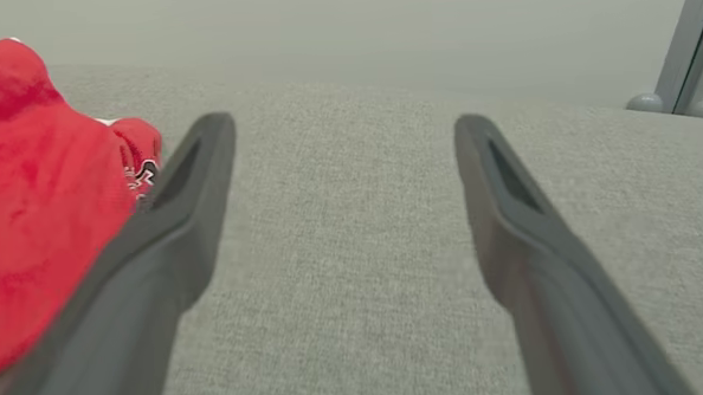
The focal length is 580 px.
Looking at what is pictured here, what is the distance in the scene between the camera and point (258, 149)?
33.1 centimetres

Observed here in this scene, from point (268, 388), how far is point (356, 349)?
34 millimetres

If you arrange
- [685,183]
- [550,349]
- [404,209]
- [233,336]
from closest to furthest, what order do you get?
[550,349], [233,336], [404,209], [685,183]

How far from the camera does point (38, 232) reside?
242 mm

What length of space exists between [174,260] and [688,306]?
231mm

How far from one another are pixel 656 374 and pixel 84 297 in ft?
0.214

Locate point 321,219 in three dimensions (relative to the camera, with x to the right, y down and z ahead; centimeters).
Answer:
(-1.4, 1.0, 28.2)

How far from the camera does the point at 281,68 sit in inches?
29.02

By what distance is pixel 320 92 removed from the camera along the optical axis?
39.9 cm

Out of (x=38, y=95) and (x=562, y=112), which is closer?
(x=38, y=95)

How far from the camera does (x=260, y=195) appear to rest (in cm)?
29.7

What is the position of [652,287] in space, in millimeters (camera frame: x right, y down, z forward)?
(127, 38, 250)

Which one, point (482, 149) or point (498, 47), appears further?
point (498, 47)

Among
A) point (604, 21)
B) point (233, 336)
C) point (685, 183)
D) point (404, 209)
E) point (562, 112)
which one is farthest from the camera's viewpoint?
point (604, 21)

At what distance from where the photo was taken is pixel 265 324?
0.766ft

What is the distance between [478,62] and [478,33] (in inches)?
1.50

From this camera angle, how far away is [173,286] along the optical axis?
8.0 cm

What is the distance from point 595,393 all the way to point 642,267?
0.220 meters

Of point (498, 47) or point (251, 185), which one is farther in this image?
point (498, 47)

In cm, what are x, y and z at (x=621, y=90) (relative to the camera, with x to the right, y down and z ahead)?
(32.9, -12.8, 68.4)

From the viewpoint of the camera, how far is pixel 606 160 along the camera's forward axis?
335mm

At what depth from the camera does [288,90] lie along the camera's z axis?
1.314 ft

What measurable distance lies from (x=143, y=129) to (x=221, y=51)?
45.0 centimetres
